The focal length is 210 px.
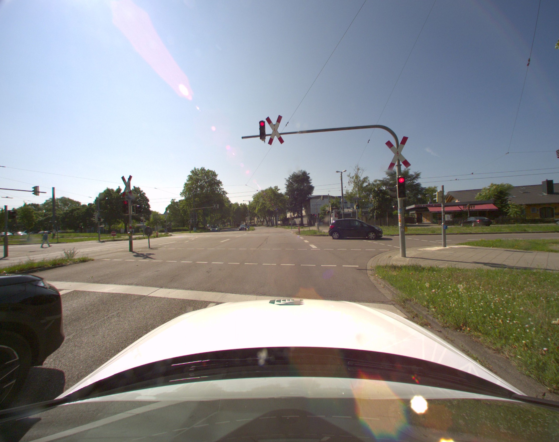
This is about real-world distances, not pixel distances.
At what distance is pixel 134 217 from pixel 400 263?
208 feet

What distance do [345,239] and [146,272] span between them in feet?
43.3

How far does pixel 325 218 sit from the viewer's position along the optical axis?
184 ft

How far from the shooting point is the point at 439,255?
828 centimetres

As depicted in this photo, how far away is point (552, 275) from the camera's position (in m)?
4.51

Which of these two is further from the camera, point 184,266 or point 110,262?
point 110,262

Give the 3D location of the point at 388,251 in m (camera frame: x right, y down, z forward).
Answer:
(5.04, 1.49, 10.03)

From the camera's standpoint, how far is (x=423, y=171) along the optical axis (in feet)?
214

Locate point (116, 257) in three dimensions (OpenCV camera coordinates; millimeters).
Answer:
(-8092, 1793, 10142)

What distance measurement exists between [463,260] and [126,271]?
11386 mm

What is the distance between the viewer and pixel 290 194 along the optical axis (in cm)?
6567

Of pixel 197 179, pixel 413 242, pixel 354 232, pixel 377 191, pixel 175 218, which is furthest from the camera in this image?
pixel 175 218

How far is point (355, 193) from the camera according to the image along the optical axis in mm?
47029

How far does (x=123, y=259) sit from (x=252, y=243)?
7704mm

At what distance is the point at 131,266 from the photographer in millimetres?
7703

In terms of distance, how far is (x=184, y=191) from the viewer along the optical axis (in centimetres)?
6147

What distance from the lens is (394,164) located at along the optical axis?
8.44 metres

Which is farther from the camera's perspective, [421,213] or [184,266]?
[421,213]

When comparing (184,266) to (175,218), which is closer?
(184,266)

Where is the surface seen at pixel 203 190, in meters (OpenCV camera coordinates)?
(-23.35, -8.28, 60.69)

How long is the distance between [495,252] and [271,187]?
56033 mm

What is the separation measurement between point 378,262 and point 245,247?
26.2 ft

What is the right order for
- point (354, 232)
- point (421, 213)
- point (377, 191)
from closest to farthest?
point (354, 232) → point (377, 191) → point (421, 213)
